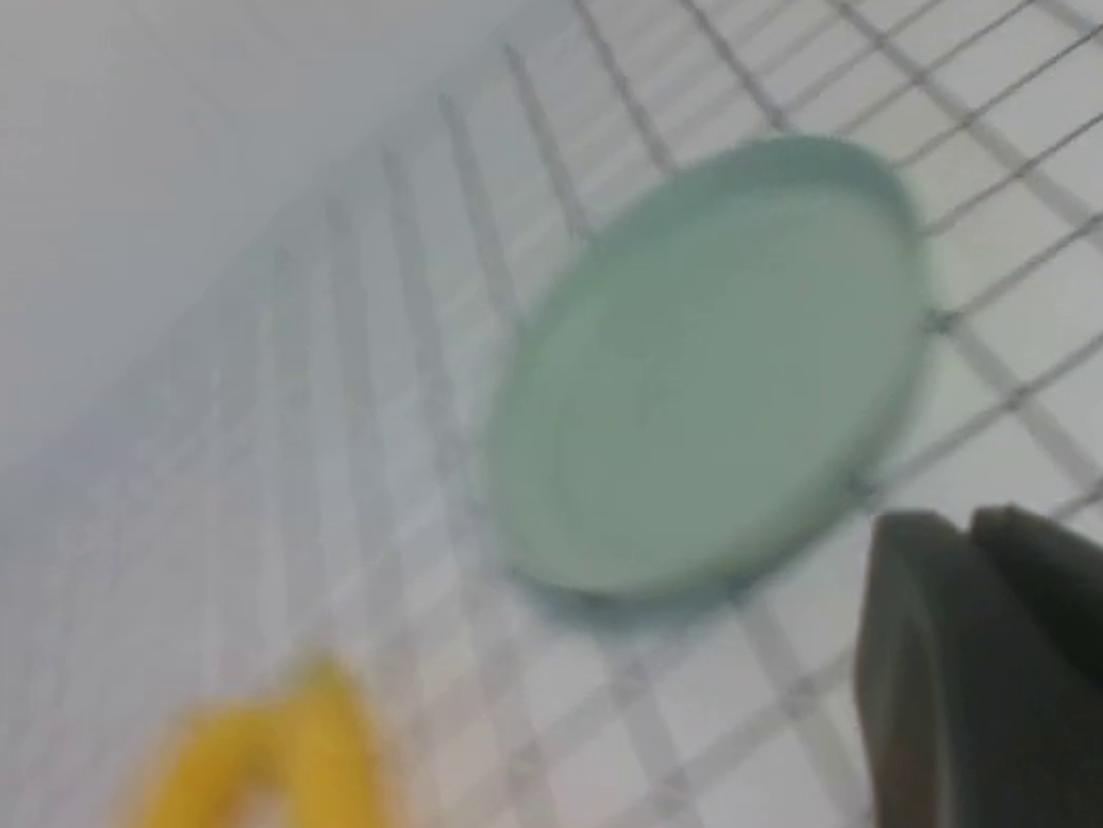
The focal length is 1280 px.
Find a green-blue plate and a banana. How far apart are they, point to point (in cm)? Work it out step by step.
Green-blue plate: pixel (715, 370), depth ≈ 44.4 cm
Banana: pixel (260, 769), depth ≈ 49.6 cm
Difference in the image plane ≈ 22.6 cm
Depth difference = 49.6 - 44.4 = 5.2 cm
Distance = √(difference in the image plane² + depth difference²) = √(22.6² + 5.2²) = 23.2 cm
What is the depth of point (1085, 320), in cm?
35.4
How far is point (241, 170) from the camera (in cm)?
78.1
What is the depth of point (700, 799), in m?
0.355
